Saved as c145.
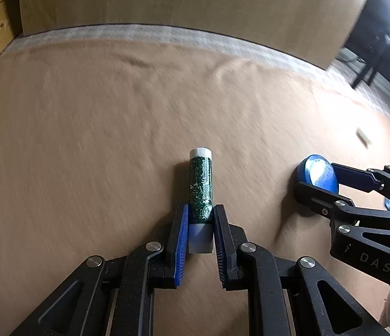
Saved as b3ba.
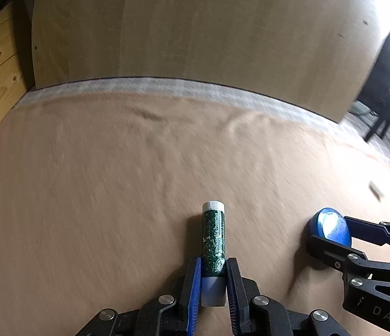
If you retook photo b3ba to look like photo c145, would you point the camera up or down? down
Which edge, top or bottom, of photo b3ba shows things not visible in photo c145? top
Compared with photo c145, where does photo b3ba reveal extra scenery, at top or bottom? top
